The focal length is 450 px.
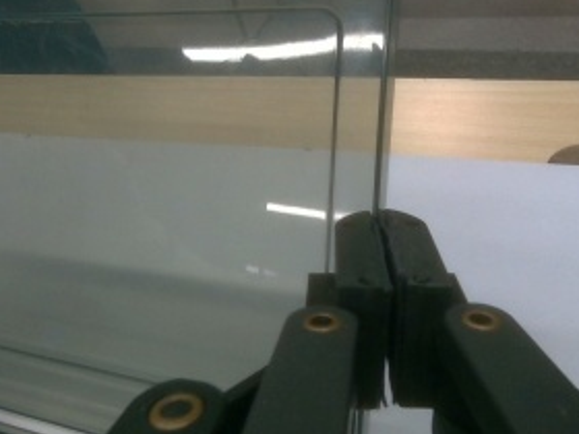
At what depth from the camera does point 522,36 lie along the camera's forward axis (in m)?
1.372

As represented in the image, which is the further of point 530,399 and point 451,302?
point 451,302

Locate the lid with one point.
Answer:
(373, 96)

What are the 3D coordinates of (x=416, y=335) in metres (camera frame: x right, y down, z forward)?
(0.022, 0.021, 0.077)

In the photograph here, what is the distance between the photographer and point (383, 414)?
15.6 cm

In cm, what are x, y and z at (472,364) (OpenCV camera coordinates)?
(2.5, 2.0, 5.9)

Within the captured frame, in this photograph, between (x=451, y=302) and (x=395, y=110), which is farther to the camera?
(x=395, y=110)

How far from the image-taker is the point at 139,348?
19.5 cm

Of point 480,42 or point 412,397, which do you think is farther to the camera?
point 480,42

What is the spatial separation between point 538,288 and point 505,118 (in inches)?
5.19

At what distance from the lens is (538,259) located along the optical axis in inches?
7.01

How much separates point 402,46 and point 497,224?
142.0 centimetres

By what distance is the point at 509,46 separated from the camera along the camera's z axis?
53.12 inches

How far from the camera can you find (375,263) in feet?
0.279

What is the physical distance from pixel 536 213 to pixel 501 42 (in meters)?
1.418

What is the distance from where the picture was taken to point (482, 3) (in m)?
1.540

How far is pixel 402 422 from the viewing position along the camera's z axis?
6.01 inches

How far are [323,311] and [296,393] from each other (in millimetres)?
19
